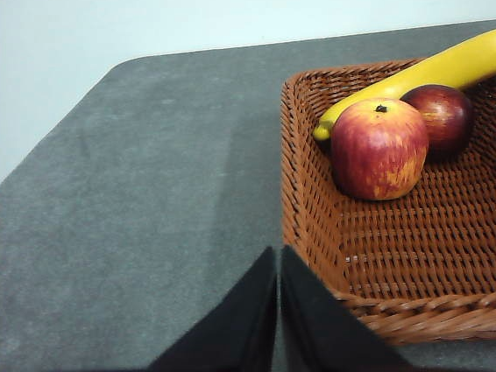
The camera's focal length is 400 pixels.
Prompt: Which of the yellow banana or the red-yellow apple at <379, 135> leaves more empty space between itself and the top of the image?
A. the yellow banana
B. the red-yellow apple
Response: B

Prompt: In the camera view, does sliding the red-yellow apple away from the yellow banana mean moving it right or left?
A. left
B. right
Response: A

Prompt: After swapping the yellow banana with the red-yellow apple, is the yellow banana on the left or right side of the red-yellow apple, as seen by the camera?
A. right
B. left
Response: B

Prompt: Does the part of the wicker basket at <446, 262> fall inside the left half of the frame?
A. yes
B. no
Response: B

